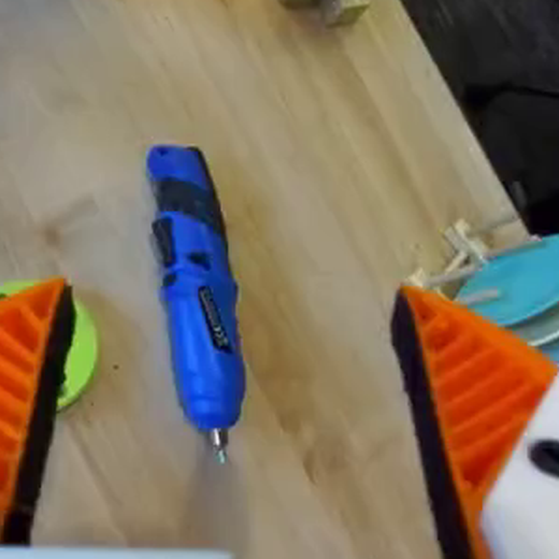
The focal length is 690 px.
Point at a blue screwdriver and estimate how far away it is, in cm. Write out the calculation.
Pixel: (189, 279)
Edge pixels: (179, 146), (218, 431)
Apparent size = √((218 - 179)² + (431 - 146)²) = 288 px
Real size ≈ 20.5 cm
Distance from the camera = focal length × real size / apparent size = 690 × 20.5 / 288 = 49.1 cm
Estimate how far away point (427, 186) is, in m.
0.61
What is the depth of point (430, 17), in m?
1.76
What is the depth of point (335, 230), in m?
0.57
